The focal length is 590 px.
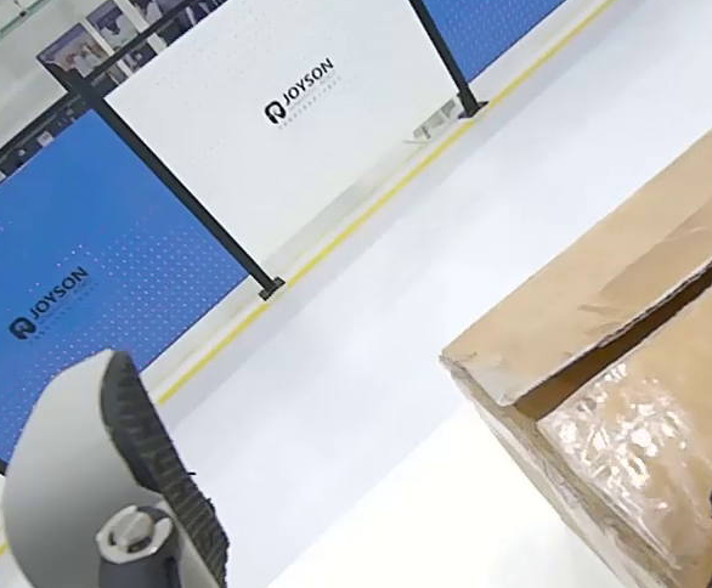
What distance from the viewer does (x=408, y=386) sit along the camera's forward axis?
1.70 metres

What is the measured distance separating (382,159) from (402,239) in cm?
84.6

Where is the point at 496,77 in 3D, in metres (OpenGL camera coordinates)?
(0.754, 1.164, -3.204)

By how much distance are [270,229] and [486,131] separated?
111.8 cm

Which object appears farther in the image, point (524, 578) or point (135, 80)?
point (135, 80)

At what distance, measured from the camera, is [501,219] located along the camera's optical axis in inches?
82.94

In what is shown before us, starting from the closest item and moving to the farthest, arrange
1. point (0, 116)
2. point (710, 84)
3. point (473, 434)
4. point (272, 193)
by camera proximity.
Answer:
point (473, 434)
point (710, 84)
point (272, 193)
point (0, 116)

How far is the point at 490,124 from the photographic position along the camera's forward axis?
9.333 feet

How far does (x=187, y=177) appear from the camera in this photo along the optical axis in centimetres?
274.5

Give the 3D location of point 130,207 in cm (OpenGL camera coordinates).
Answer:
(-95.0, 36.1, -269.8)

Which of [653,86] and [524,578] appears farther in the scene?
[653,86]

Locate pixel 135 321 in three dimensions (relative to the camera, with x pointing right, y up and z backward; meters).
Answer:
(-0.992, -0.131, -2.808)

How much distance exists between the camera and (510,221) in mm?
2052

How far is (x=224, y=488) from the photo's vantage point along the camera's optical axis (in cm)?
191.3

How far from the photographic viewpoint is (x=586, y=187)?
1.93m

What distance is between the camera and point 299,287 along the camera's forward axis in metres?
2.76

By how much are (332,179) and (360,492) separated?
71.18 inches

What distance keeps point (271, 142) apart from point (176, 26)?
0.60 m

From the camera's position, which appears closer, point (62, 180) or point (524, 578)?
point (524, 578)

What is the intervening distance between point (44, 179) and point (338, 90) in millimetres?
1295

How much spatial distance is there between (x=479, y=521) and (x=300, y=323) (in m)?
2.10

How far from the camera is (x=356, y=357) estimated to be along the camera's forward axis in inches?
79.01

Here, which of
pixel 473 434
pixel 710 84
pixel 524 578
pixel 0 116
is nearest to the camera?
pixel 524 578
